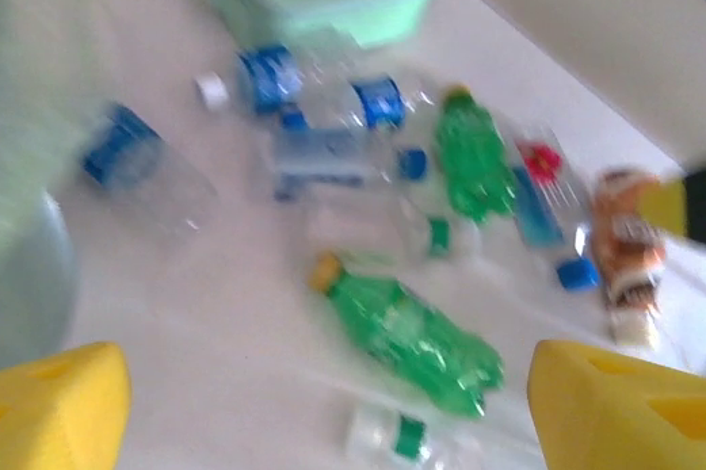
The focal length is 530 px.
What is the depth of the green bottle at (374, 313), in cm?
38.8
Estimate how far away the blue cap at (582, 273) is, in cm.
44.6
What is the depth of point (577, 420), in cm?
7.8
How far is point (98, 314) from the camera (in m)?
0.409
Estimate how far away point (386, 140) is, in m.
0.502
